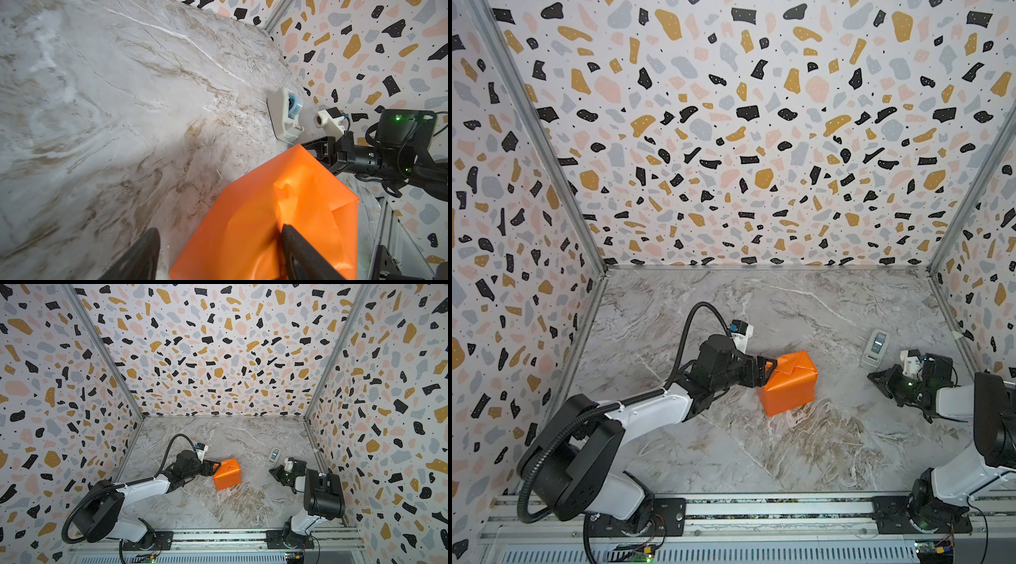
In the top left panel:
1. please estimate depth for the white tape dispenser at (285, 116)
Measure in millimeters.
Approximately 349 mm.
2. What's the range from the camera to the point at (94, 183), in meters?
About 0.161 m.
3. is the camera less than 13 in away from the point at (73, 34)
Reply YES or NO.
YES.
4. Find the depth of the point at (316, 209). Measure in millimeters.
111 mm.
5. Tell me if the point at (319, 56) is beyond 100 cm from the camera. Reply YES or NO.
NO.
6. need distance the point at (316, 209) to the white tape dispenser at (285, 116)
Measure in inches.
Somewhere around 10.6 in.
